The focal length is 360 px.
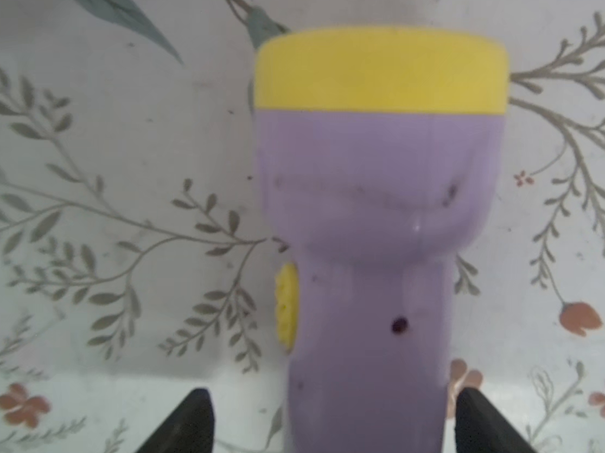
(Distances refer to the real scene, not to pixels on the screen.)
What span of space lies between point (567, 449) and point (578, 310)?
4.1 cm

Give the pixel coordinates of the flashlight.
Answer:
[369, 194]

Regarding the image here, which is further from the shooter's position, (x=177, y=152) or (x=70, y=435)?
(x=70, y=435)

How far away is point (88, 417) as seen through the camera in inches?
4.68

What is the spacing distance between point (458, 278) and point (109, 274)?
0.311 feet

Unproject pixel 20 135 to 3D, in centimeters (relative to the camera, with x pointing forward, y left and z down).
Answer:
(10.1, 7.2, -2.2)

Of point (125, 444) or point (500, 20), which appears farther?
point (125, 444)

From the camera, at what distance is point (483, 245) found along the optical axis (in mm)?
93

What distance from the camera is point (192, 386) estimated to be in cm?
11.2

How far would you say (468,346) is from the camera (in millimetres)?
100

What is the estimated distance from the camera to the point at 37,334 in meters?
0.114

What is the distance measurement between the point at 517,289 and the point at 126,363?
0.366 feet

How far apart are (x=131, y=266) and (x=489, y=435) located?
0.315ft

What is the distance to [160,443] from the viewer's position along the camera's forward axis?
0.081m

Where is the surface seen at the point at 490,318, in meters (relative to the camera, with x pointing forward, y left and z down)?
(0.097, -0.052, 0.024)

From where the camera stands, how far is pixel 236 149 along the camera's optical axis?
0.312ft

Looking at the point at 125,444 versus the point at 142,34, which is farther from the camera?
the point at 125,444

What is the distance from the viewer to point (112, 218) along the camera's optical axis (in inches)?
4.07
